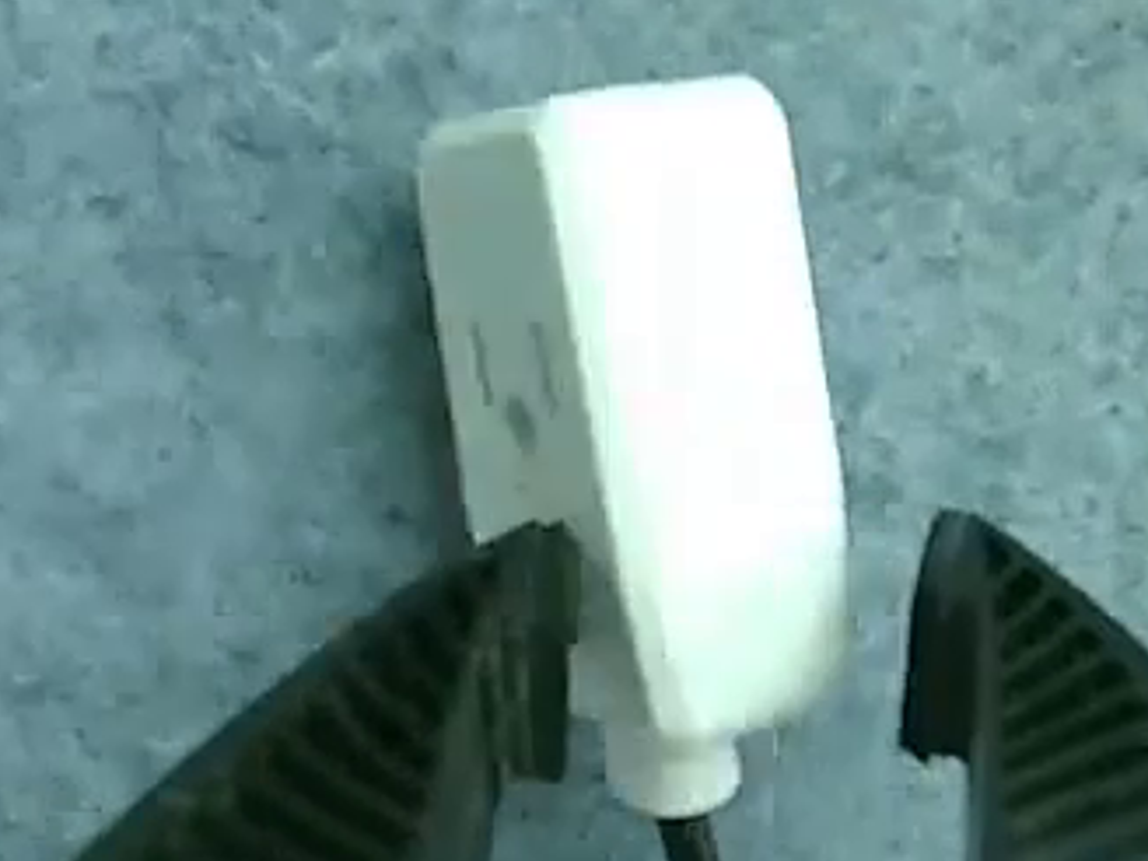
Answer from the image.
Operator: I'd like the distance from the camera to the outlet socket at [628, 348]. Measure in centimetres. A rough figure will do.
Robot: 11 centimetres
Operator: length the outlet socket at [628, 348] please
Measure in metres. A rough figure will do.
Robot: 0.05 metres
